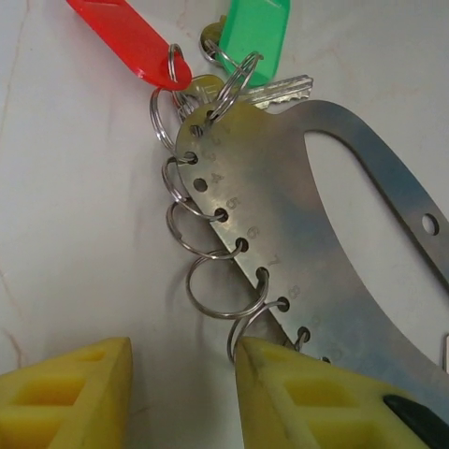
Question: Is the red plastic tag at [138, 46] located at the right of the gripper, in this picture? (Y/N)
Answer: N

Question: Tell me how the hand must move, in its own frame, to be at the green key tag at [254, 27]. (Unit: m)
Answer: Should be 0.024 m to the right, 0.076 m up and 0.075 m forward.

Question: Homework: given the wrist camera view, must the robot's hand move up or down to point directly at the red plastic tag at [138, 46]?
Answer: Shift up.

